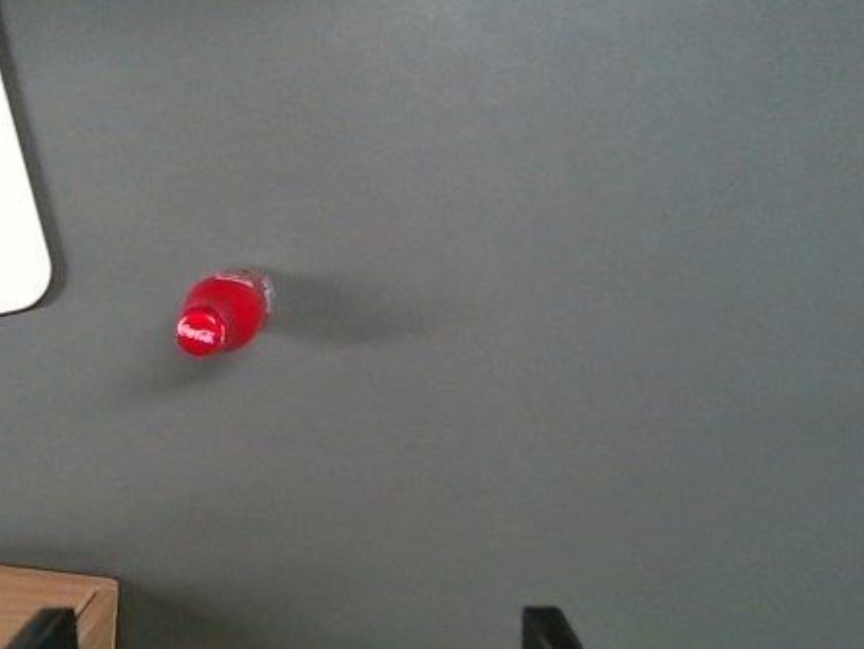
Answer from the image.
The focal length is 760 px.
the bottle approach depth from the gripper tips: 331 mm
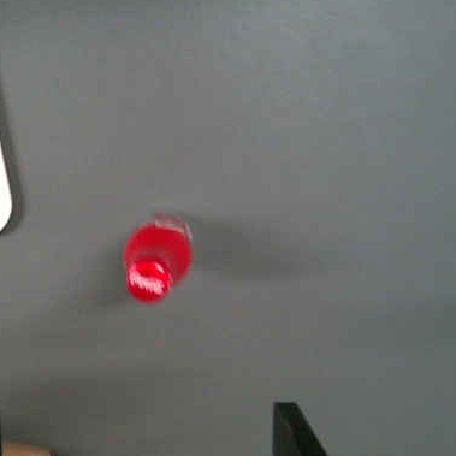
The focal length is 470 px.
the bottle approach depth from the gripper tips: 148 mm
